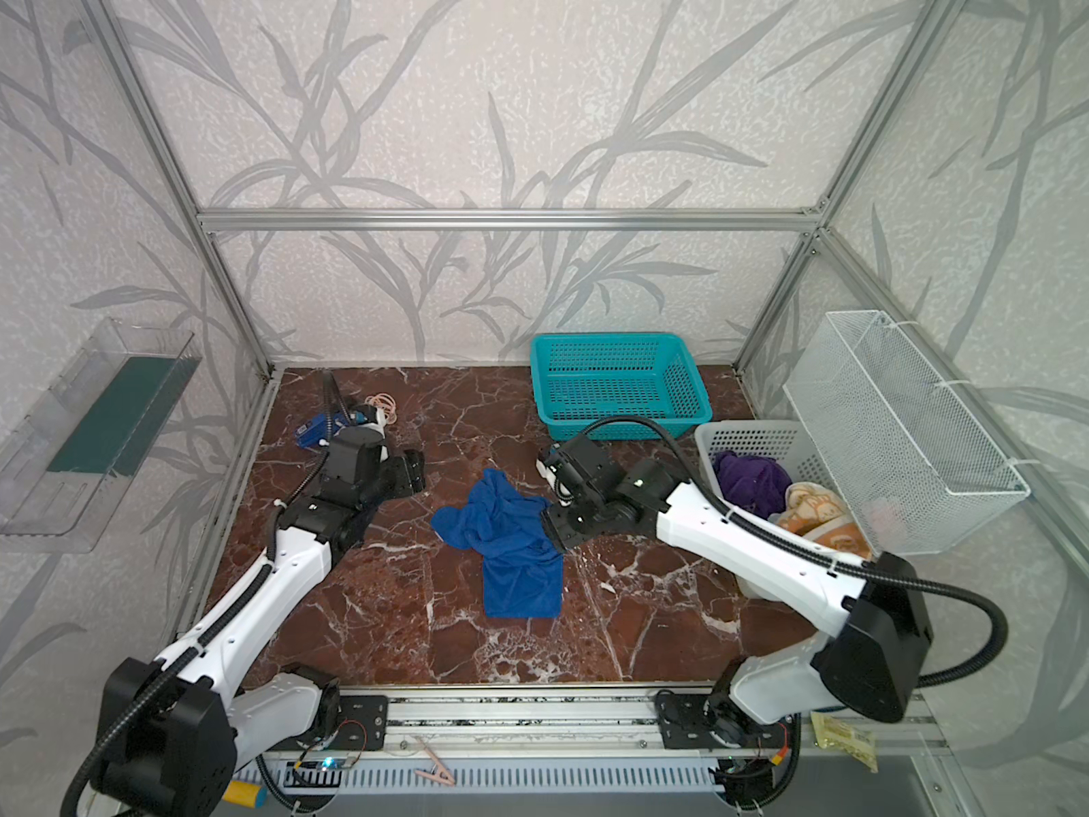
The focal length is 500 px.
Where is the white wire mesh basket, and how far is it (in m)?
(907, 478), 0.785 m
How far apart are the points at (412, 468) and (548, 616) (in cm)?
36.2
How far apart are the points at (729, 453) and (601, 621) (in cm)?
42.8
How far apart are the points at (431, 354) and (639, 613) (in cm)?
75.7
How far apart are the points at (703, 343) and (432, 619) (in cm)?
91.2
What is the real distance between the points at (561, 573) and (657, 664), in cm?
20.7
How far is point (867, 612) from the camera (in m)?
0.415
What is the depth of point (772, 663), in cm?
58.9
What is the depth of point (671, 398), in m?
1.159
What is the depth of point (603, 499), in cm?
60.1
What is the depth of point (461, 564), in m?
0.927
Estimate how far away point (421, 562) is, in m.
0.928
